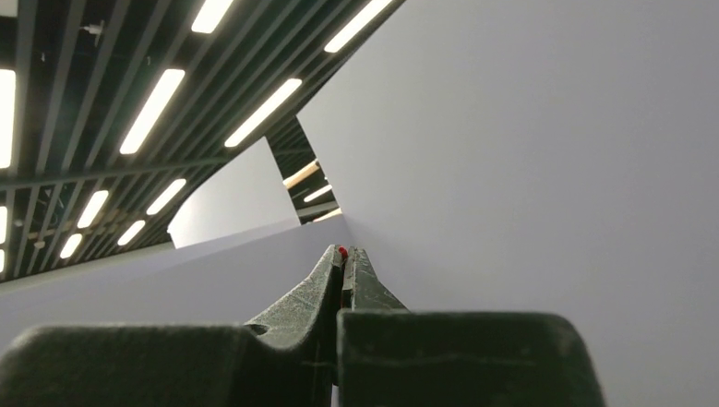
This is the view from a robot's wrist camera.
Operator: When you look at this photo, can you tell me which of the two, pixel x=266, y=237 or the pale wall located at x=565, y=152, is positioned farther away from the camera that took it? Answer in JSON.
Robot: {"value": "pixel x=266, y=237"}
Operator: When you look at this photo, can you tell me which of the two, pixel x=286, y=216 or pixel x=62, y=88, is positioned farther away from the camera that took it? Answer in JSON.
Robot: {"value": "pixel x=62, y=88"}
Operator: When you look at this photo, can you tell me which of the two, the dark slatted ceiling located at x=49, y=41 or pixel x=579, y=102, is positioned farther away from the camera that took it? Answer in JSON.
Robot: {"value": "dark slatted ceiling located at x=49, y=41"}
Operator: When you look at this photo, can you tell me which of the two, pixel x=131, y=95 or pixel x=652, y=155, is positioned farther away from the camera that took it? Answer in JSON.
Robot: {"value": "pixel x=131, y=95"}
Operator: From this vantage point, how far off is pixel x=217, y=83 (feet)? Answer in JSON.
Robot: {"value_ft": 8.7}
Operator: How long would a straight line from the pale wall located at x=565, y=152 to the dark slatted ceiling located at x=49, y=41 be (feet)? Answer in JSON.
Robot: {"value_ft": 7.6}
